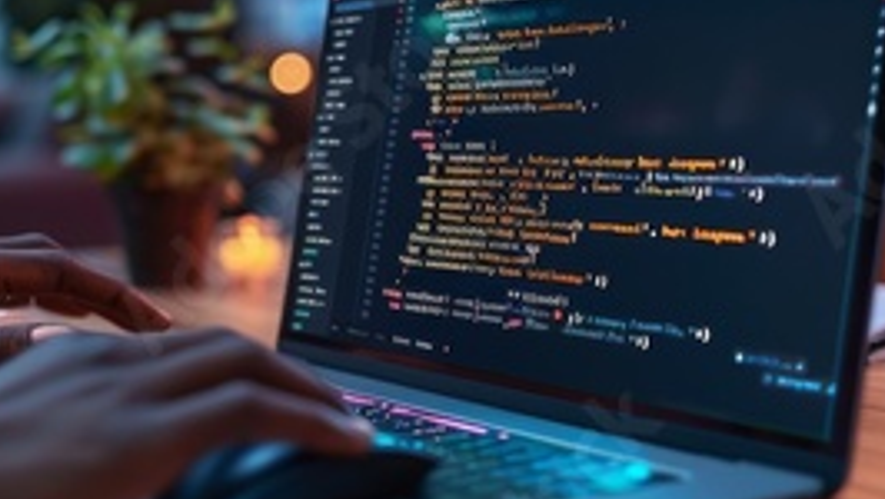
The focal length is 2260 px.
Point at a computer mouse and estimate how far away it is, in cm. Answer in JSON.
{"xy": [284, 487], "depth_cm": 68.4}
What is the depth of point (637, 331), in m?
0.80
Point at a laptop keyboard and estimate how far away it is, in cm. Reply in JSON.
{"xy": [490, 467], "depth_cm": 75.6}
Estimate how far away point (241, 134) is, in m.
1.45
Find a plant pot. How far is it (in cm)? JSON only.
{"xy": [168, 234], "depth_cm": 143.6}
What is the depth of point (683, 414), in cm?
77.4
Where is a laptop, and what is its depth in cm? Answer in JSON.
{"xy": [590, 187], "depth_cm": 83.6}
